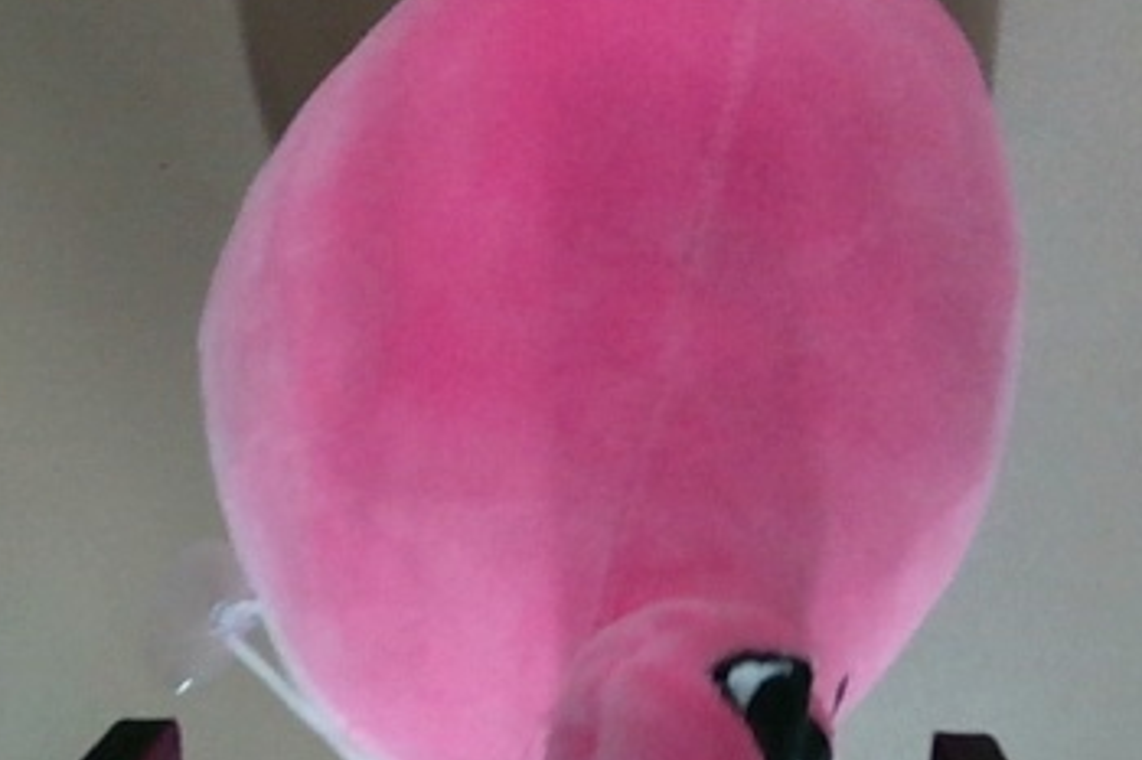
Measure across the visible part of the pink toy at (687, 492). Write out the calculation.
Physical span ≈ 11.6 cm
Endpoints: (220, 492), (983, 492)
Apparent span = 983 - 220 = 763 px
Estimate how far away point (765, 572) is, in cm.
15.6
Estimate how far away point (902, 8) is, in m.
0.189
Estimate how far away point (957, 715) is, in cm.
38.1
